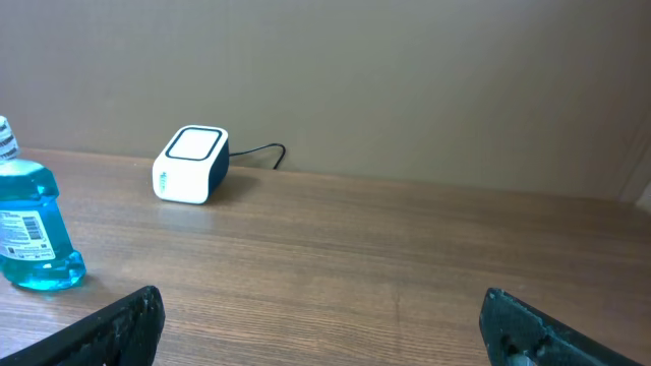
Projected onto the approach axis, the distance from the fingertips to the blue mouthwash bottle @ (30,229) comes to 18.2cm.
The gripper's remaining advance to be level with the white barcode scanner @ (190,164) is 38.7cm.
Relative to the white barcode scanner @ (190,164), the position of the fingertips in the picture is lower.
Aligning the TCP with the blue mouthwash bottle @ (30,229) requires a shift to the left.
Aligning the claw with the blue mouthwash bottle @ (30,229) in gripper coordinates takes 27.0cm left and 9.3cm down.
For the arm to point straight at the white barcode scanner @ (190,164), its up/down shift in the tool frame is 10.9cm down.
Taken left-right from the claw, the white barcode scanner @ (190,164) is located 20.0cm left.
